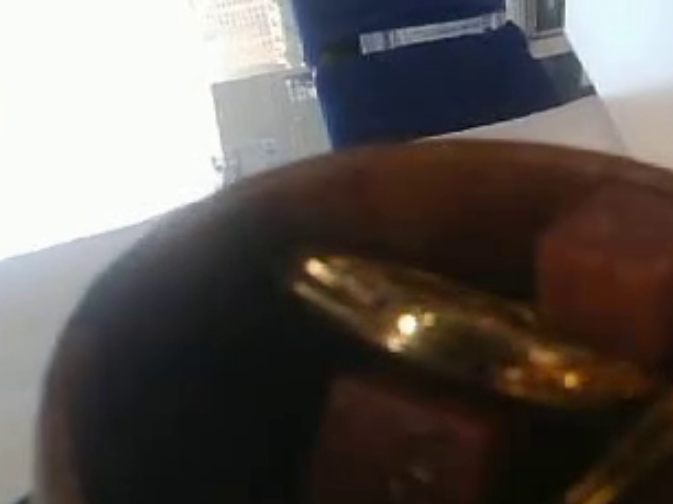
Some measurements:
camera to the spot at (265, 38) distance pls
about 2.58 m
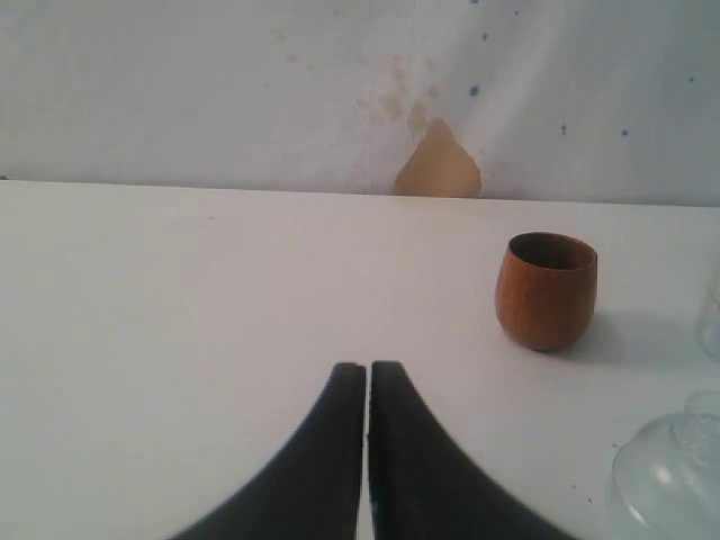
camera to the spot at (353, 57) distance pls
about 0.67 m
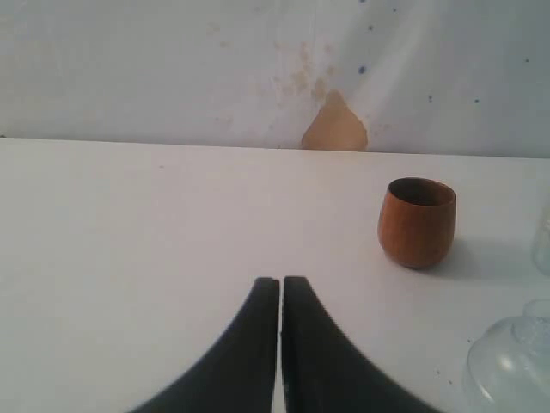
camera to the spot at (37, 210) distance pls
about 0.54 m
